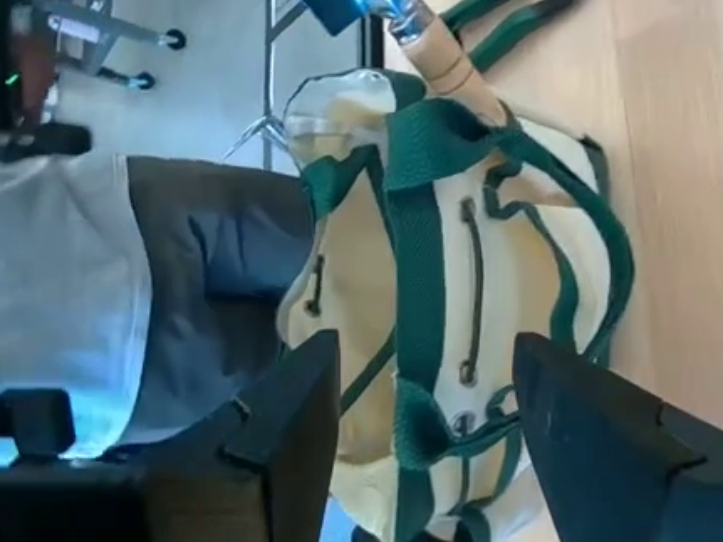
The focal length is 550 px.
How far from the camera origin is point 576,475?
0.079 m

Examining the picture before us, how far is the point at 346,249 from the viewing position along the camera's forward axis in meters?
0.271

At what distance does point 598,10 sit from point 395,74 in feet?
0.566

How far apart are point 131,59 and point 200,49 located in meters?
0.792

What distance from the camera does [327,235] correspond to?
261mm

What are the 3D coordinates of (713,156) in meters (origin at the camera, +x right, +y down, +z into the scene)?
(0.159, -0.051, 0.237)

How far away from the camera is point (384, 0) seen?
0.575 feet

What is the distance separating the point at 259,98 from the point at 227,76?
44.0 cm

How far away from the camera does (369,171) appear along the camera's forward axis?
0.262m

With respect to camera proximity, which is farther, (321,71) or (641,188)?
(321,71)

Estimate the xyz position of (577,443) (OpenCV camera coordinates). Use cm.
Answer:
(3.2, 2.5, 7.9)

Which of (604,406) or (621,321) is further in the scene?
(621,321)

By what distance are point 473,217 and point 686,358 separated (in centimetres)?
12.8

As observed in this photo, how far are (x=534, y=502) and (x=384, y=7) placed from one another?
19.0 cm

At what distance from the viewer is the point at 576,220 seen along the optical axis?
18.8 centimetres

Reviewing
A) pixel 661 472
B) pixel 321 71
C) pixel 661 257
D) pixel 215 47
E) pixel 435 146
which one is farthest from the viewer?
pixel 215 47

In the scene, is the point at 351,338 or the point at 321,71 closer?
the point at 351,338

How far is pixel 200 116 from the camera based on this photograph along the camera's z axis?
2.983 m

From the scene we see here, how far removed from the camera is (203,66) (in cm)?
303.7

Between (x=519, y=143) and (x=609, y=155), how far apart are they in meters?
0.125

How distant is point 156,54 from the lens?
3.593 metres

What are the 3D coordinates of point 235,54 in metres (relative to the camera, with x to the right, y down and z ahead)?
(-0.626, -1.081, 2.712)

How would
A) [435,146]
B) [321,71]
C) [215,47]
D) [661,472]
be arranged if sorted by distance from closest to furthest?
1. [661,472]
2. [435,146]
3. [321,71]
4. [215,47]
